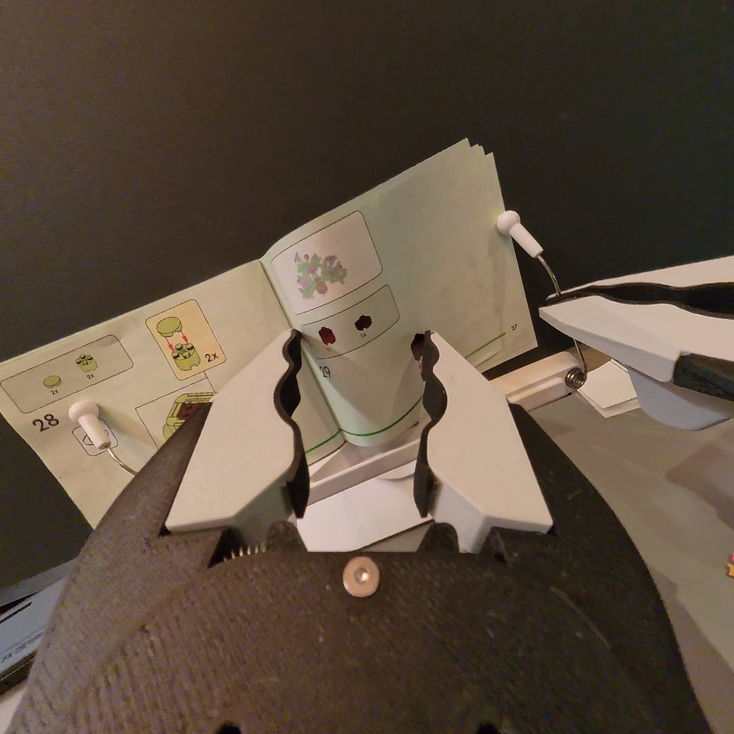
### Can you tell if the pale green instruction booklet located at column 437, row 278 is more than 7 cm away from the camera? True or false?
true

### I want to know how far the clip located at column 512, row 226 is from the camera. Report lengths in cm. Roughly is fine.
15

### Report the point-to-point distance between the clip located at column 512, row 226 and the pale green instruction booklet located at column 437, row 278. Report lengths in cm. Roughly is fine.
4

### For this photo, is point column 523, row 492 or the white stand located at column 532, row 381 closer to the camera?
point column 523, row 492

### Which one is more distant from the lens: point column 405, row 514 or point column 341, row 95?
point column 405, row 514

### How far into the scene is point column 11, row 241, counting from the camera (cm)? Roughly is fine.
12

